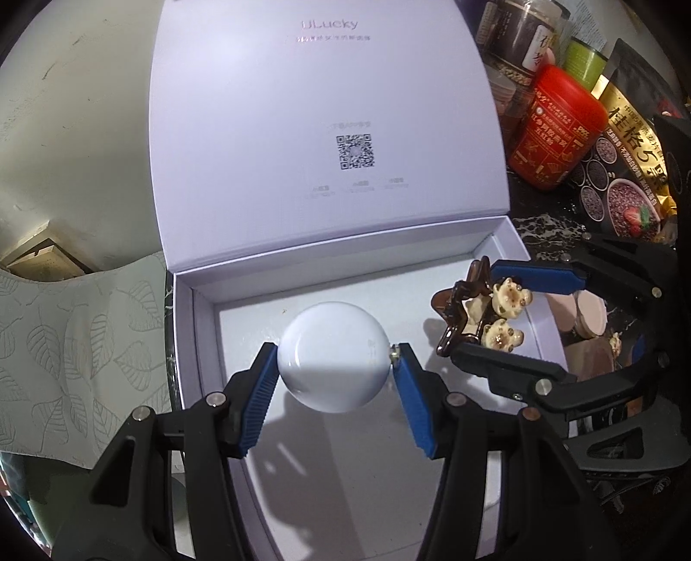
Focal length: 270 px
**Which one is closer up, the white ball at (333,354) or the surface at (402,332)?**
the white ball at (333,354)

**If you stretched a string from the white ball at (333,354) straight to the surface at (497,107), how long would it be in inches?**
approx. 9.4 inches

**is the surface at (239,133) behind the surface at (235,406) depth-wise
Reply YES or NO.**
YES

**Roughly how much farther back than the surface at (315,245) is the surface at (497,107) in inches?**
approx. 1.0 inches

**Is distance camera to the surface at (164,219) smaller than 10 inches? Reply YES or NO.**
YES

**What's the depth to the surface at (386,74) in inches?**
approx. 4.7 inches

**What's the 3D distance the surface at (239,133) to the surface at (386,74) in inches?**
approx. 3.6 inches

